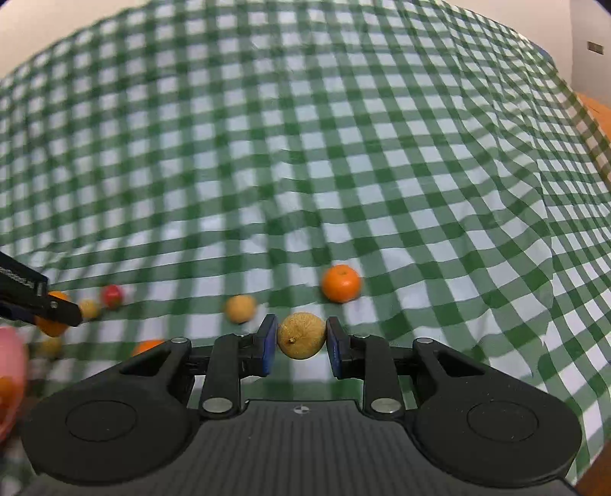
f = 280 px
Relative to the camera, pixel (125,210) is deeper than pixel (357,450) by 14 inches.
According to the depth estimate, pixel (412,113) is 17 inches from the camera.
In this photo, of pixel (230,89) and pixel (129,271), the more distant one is pixel (230,89).
